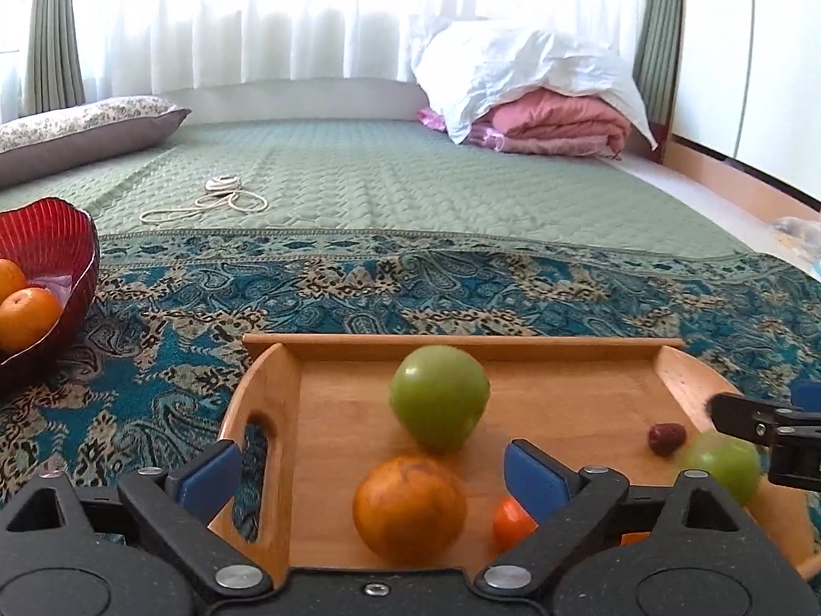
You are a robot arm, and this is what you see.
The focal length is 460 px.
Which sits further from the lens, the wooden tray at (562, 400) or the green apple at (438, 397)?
the wooden tray

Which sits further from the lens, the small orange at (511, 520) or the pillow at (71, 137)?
the pillow

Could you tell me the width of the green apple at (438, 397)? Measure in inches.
2.2 inches

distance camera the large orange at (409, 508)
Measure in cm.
18.4 centimeters

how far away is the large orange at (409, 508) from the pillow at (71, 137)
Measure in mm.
1218 millimeters

